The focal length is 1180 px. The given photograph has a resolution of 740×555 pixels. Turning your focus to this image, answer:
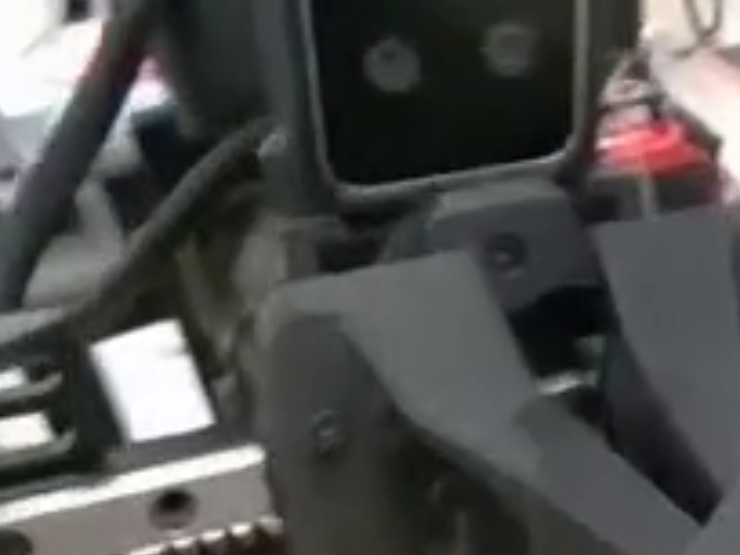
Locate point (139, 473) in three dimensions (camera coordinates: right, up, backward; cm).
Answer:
(-2.9, -2.6, -17.2)

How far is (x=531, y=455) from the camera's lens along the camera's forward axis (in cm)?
14.0

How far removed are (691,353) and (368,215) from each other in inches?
2.27

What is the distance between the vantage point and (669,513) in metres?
0.128

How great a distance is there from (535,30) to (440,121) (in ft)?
0.065

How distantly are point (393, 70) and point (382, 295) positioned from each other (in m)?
0.039

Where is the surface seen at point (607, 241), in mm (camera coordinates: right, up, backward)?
(34, 5, -167)

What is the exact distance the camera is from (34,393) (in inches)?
6.57

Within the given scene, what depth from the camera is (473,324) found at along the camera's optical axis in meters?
0.152

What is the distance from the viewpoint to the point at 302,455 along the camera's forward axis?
15.5 cm

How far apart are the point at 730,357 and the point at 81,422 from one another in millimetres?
86

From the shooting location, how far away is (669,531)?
0.413 ft

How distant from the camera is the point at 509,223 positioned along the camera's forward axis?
174 millimetres

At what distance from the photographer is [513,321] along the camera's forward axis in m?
0.168

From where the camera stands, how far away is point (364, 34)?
0.566 ft

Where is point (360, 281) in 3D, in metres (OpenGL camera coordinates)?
(0.000, 0.000, -0.156)
